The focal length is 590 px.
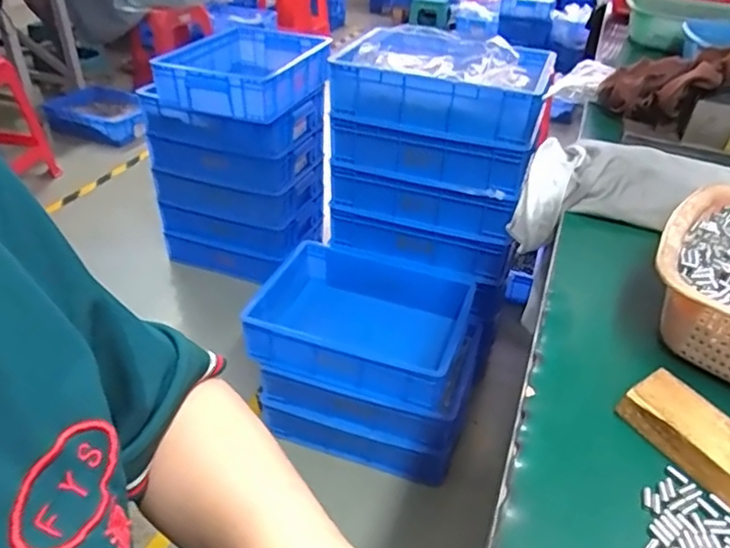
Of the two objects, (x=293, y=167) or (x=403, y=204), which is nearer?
(x=403, y=204)

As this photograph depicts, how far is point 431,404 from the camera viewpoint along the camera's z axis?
41.23 inches

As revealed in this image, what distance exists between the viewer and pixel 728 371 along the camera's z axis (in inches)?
15.92

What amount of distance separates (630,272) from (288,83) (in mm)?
1050

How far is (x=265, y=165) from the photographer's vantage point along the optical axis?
1475mm

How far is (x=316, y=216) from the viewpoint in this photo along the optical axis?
1758mm

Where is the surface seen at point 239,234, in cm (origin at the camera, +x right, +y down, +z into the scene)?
(-33.8, -10.7, 160.1)

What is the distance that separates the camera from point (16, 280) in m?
0.206

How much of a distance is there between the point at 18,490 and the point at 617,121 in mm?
863

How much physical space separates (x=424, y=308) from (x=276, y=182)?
51.0 cm

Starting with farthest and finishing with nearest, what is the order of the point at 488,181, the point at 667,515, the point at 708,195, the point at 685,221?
the point at 488,181 → the point at 708,195 → the point at 685,221 → the point at 667,515

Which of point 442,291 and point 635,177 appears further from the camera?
point 442,291

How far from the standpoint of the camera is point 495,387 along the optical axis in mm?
1351

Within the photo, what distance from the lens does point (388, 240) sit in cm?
126.6

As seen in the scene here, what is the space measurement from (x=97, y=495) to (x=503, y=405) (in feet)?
3.962

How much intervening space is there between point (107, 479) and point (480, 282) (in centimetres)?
108.2

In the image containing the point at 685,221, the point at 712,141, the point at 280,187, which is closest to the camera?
the point at 685,221

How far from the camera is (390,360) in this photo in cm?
104.3

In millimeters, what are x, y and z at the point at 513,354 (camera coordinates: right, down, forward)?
(396, 215, 1550)

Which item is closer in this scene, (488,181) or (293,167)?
(488,181)

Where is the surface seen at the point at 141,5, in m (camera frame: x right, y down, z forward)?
(-0.917, -1.104, 2.454)

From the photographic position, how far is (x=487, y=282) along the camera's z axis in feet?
4.063

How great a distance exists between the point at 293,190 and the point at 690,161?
42.38 inches
